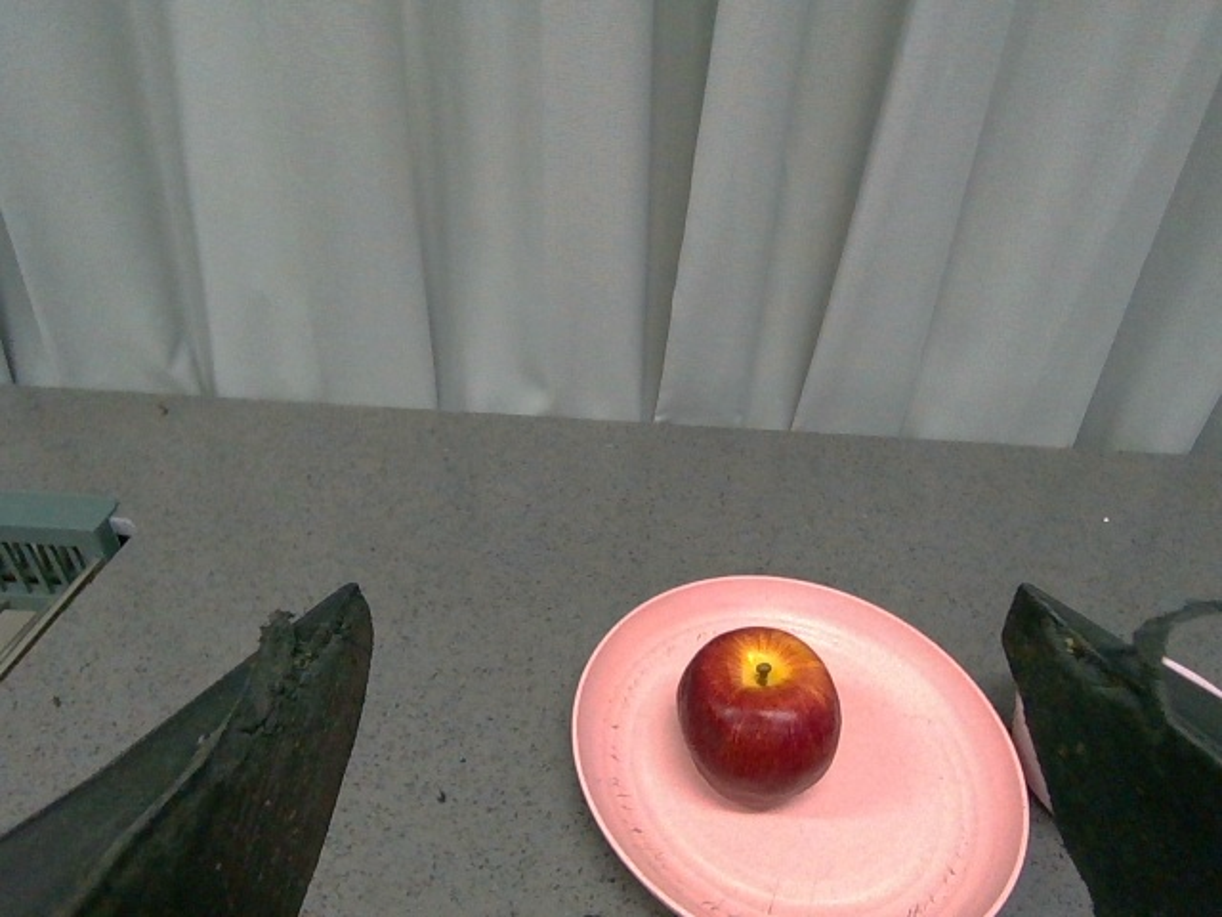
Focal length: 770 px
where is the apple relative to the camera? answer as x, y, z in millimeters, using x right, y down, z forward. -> 67, 104, 348
